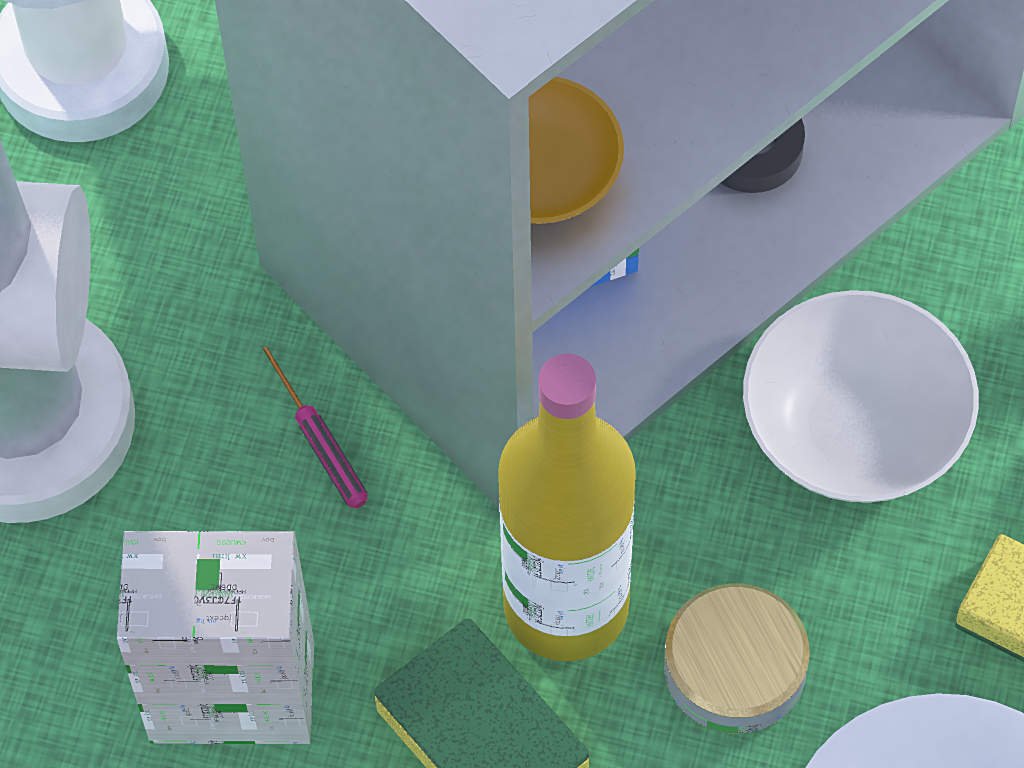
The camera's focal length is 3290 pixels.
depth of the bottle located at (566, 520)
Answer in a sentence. The camera sees the bottle located at (566, 520) at a depth of 1.80 metres.
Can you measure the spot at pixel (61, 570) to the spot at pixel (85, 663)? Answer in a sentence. As the crow flies, the spot at pixel (61, 570) to the spot at pixel (85, 663) is 0.06 metres.
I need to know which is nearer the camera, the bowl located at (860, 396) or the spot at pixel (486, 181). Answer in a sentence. The bowl located at (860, 396) and the spot at pixel (486, 181) differ in depth, and the closer of them is the spot at pixel (486, 181).
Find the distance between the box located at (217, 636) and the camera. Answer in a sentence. The photo places the box located at (217, 636) at a depth of 1.81 metres.
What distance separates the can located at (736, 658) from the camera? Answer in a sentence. Relative to the camera, the can located at (736, 658) sits at a depth of 1.94 metres.
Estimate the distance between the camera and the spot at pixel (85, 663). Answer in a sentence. From where the picture was taken, the spot at pixel (85, 663) is about 1.98 metres away.
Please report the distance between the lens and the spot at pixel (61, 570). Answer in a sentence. The distance between the lens and the spot at pixel (61, 570) is 2.00 metres.
